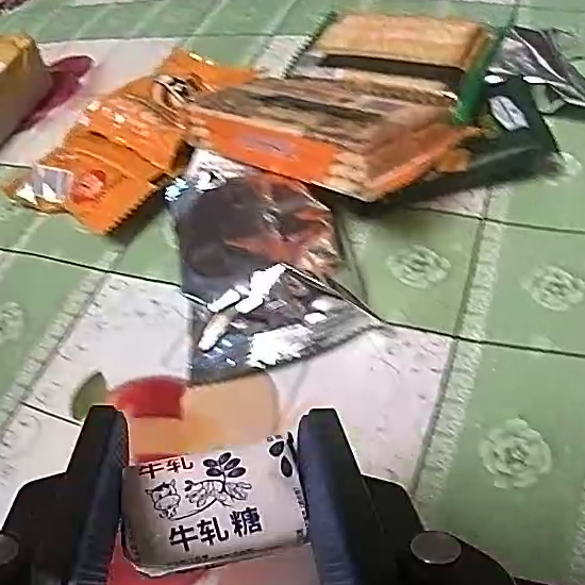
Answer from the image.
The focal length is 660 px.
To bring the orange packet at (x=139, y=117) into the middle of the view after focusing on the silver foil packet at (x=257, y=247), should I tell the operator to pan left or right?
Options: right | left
left
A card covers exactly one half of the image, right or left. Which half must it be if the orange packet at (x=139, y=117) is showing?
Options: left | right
right
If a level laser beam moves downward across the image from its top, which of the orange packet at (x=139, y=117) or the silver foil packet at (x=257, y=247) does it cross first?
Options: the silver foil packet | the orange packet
the orange packet
